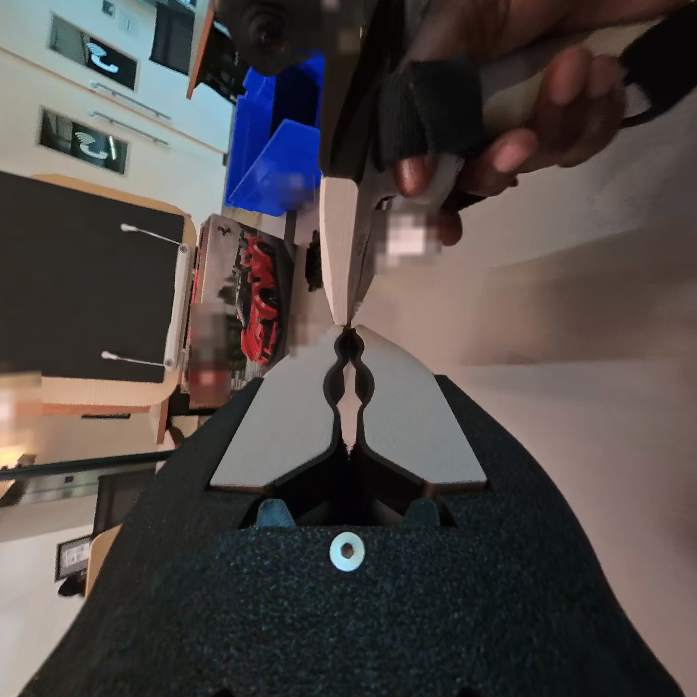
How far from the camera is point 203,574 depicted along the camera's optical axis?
0.05 meters

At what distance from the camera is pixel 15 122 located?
10.510 ft

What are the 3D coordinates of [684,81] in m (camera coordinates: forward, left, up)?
(0.097, -0.111, 0.088)

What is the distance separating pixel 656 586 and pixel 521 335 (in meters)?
0.14

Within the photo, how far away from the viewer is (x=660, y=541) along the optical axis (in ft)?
0.46

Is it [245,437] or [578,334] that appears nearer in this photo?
[245,437]

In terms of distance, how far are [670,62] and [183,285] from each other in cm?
54.9

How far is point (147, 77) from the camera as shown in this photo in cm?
386.6

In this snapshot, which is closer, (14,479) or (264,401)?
(264,401)

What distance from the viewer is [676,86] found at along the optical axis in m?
0.10

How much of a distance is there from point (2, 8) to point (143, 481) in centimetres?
516.1

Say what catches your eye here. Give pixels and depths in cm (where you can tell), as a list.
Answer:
- grey table [547,339]: 18.7 cm
- blue bin [279,166]

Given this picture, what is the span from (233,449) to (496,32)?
0.15 metres

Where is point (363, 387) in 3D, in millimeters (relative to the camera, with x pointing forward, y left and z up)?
(98, -5, -13)

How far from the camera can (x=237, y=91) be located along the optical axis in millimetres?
2271

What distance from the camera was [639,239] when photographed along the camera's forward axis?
0.515 ft

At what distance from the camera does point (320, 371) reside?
98mm

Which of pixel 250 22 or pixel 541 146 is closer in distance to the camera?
pixel 541 146
